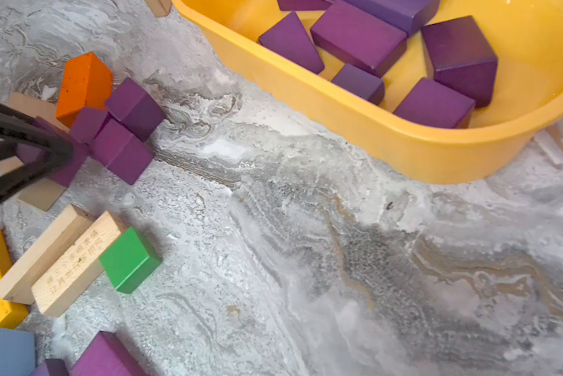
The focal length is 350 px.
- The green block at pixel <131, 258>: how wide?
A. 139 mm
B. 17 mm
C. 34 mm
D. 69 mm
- C
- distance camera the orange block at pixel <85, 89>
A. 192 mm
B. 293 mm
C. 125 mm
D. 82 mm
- B
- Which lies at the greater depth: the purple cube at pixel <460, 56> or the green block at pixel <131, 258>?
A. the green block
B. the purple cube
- A
